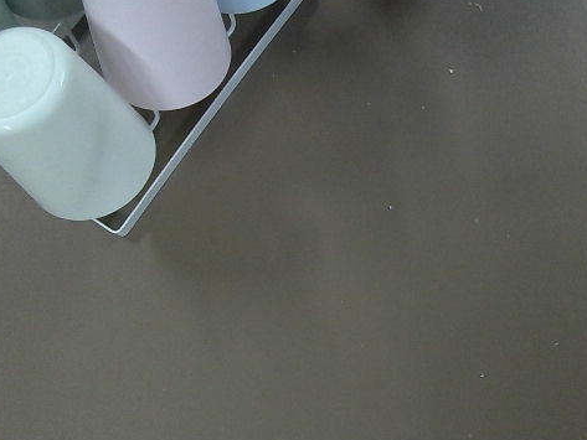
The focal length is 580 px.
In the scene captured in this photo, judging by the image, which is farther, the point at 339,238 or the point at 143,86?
the point at 339,238

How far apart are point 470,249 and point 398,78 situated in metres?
0.134

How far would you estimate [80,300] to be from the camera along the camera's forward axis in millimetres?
399

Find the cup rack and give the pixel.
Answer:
(156, 119)

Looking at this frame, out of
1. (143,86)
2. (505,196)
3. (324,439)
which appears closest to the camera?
(143,86)

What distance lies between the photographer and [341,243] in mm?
400

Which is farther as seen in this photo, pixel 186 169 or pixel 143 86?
pixel 186 169

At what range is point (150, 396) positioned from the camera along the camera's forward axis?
1.267ft

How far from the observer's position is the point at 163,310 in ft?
1.300

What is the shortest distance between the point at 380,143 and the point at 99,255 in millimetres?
213

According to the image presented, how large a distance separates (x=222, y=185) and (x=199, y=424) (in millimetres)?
164

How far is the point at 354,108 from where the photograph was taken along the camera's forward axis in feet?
1.371

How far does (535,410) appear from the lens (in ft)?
1.230

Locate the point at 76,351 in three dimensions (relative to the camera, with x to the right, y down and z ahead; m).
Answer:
(-0.148, 0.090, 0.393)

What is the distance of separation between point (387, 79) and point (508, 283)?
16.7 centimetres

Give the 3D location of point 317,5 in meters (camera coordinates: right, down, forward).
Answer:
(0.018, -0.160, 0.433)

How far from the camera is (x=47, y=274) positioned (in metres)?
0.403

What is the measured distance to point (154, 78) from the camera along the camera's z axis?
12.22 inches
